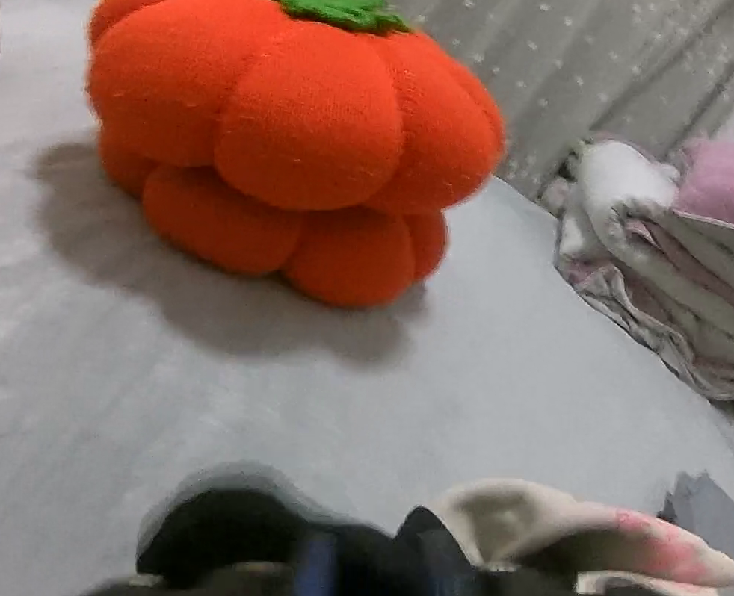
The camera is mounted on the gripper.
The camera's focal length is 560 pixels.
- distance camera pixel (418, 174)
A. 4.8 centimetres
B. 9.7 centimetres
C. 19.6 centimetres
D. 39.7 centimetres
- D
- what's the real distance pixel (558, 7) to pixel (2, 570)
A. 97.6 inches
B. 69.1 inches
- A
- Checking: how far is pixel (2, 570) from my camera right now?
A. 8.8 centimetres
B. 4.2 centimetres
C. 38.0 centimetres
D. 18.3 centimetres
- D
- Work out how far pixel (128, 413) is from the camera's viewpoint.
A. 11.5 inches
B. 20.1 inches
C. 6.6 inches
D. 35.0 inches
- A
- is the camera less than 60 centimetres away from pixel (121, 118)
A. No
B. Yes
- B
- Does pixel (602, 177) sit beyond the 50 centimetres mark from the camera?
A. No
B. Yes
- B
